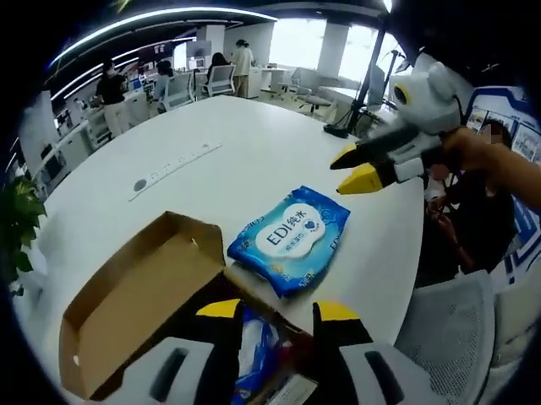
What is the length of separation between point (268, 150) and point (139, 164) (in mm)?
386

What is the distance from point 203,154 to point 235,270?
328 millimetres

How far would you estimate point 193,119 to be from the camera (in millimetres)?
584

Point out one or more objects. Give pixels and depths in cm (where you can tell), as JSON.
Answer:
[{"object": "brown shoe box", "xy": [127, 308]}, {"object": "white chair", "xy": [473, 337]}, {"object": "white table", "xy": [253, 143], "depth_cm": 46.8}, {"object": "blue wipes pack", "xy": [290, 239], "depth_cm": 23.9}]

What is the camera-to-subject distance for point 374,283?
0.249 meters

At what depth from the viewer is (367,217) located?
0.340 metres

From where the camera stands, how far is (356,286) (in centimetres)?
24.5

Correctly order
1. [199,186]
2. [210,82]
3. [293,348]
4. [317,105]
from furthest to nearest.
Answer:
[317,105], [210,82], [199,186], [293,348]

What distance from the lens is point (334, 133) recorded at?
1.912ft

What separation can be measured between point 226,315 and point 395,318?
0.277 meters

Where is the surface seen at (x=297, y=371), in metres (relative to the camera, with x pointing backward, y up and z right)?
(-0.160, -0.187, 0.023)

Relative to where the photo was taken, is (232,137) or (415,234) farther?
(232,137)

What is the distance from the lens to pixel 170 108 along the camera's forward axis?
5.525ft

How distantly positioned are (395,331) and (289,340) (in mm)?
182

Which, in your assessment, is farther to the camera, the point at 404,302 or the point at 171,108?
the point at 171,108

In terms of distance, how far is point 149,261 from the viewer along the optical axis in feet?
0.681

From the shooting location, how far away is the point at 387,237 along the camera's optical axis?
1.025 ft

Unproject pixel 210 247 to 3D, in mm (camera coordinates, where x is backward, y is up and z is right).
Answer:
(-168, -28, -68)
